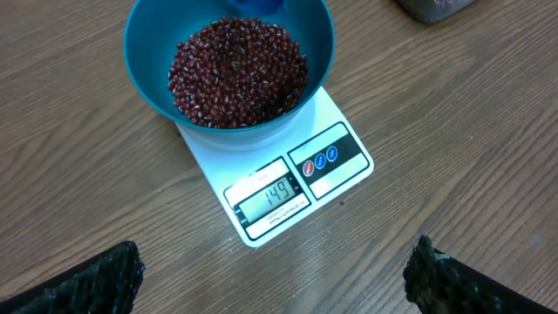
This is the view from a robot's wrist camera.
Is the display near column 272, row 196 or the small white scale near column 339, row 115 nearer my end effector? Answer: display
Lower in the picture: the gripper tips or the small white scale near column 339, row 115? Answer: the gripper tips
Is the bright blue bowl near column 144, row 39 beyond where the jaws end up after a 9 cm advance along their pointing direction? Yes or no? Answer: yes
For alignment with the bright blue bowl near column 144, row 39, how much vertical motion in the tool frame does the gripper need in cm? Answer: up by 5.7
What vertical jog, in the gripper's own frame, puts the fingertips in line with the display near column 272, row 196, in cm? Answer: down by 8.2
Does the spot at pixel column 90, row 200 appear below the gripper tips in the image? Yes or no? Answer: no
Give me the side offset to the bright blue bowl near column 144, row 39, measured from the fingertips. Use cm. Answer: left by 11.6
